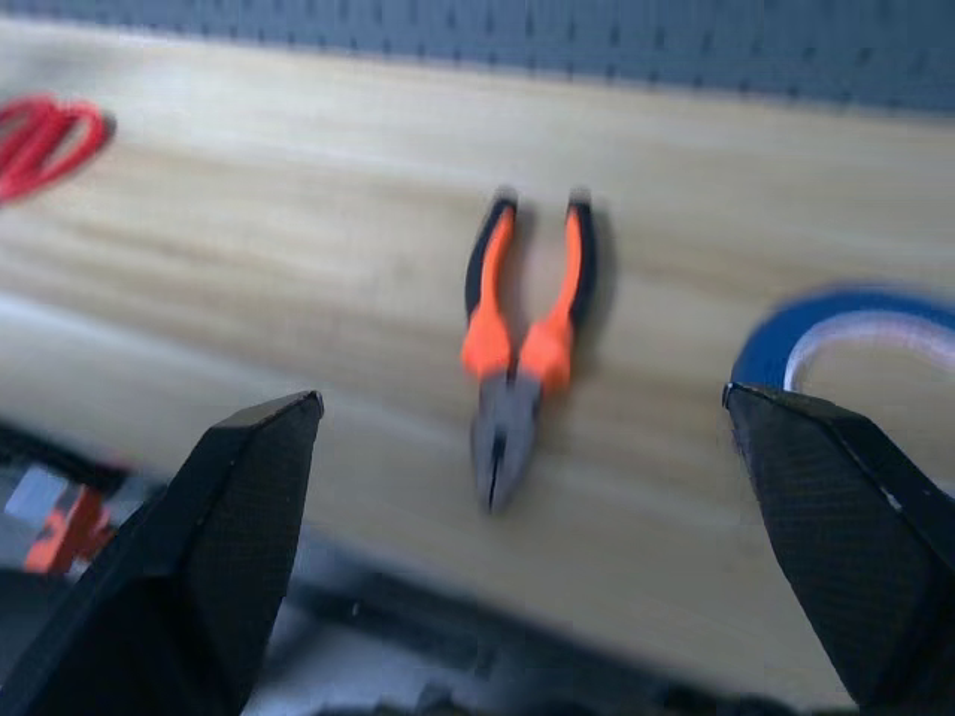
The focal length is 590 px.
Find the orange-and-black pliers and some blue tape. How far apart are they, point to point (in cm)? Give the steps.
Orange-and-black pliers: at (528, 373), depth: about 21.5 cm
Blue tape: at (764, 358), depth: about 21.9 cm
Gap across the image: about 8.9 cm
Depth gap = 21.9 - 21.5 = 0.4 cm
Total distance = sqrt(gap across the image^2 + depth gap^2) = sqrt(8.9^2 + 0.4^2) = 8.9 cm
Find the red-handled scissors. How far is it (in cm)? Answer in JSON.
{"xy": [38, 126], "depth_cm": 35.7}
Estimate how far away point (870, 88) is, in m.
0.292
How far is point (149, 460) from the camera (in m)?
0.233
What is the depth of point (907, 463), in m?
0.071
